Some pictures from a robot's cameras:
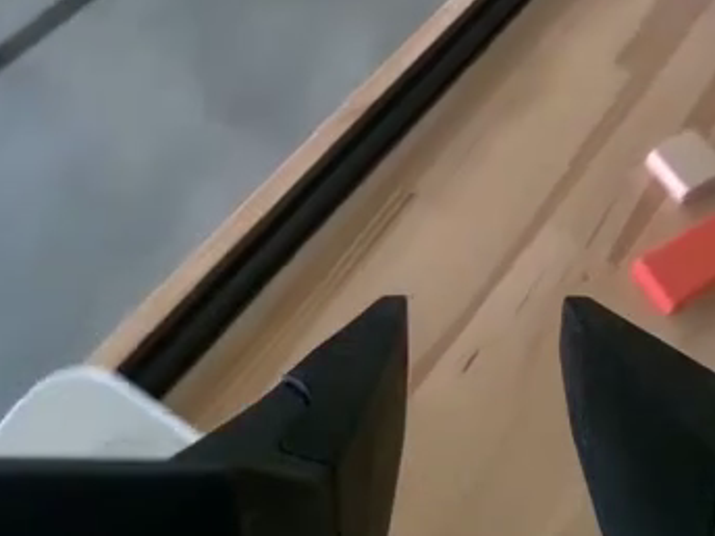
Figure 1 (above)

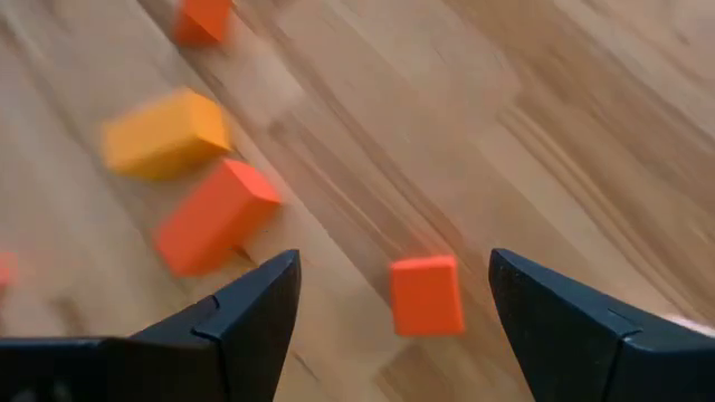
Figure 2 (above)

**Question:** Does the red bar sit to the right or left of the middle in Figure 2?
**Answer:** left

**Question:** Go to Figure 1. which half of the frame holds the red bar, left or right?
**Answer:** right

